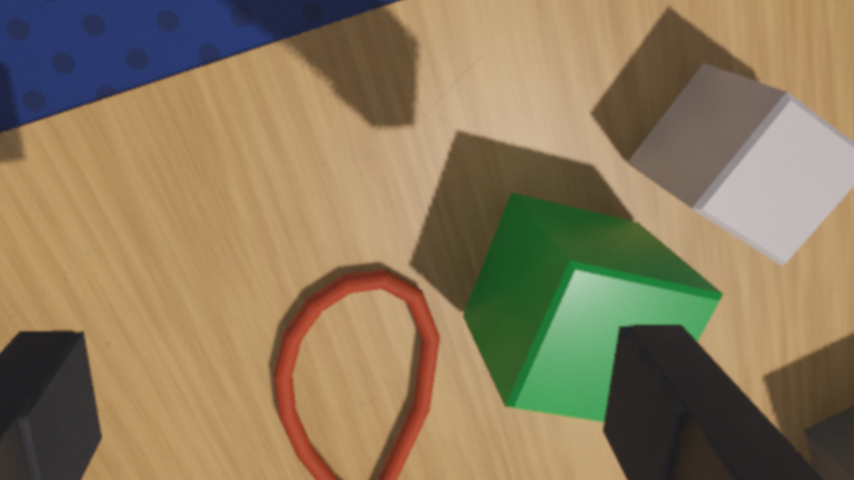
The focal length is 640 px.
Q1. Q: how far are the fingertips from the spot at pixel (217, 344)?
Options: 0.09 meters | 0.17 meters
A1. 0.09 meters

Q2. nearest to the jaws — the block at (572, 302) or the block at (751, 161)?
Options: the block at (572, 302) | the block at (751, 161)
A2. the block at (572, 302)

